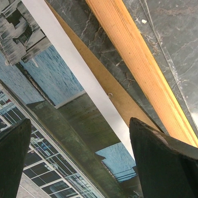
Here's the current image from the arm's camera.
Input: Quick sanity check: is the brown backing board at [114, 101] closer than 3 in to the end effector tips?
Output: Yes
